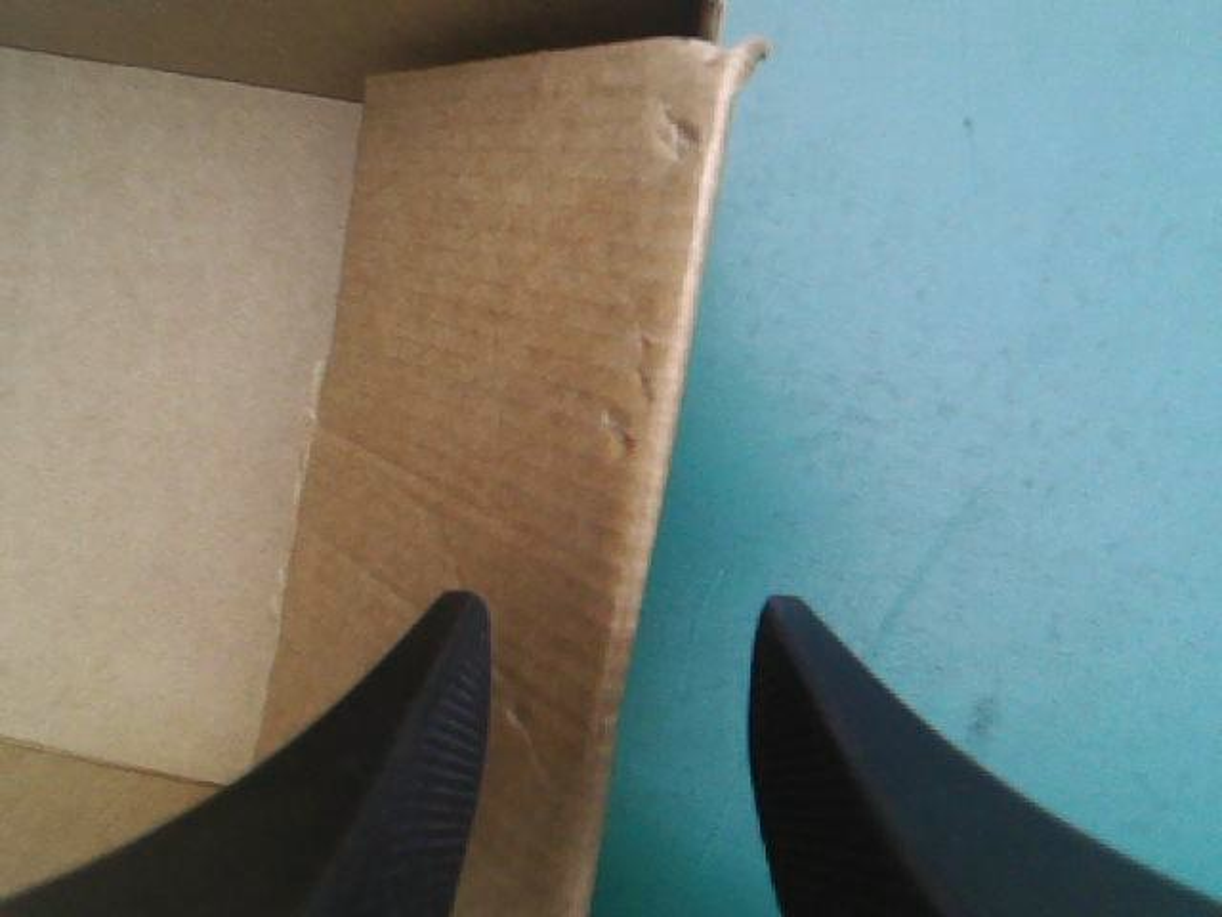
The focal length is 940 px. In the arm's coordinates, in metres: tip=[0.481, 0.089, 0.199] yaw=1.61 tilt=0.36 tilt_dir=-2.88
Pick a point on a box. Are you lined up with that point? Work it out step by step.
Box: pixel (235, 371)
Where the gripper would land: (619, 661)
Gap right in the image: about -0.101 m
Gap up in the image: about 0.039 m
Image right, in the arm's axes = (cos(yaw), sin(yaw)) = (cos(1.61), sin(1.61)) = (-0.039, 0.999)
Image up, in the arm's axes = (-sin(yaw), cos(yaw)) = (-0.999, -0.039)
Move = gap right * image right + gap up * image up = -0.101 * (-0.039, 0.999) + 0.039 * (-0.999, -0.039) = (-0.035, -0.102) m
New position = tip + move = (0.481, 0.089) + (-0.035, -0.102) = (0.446, -0.013) m
Distance to move = sqrt((-0.035)^2 + (-0.102)^2) = 0.108 m
Lined up (within 0.02 m)? 0.108 >= 0.02, so no
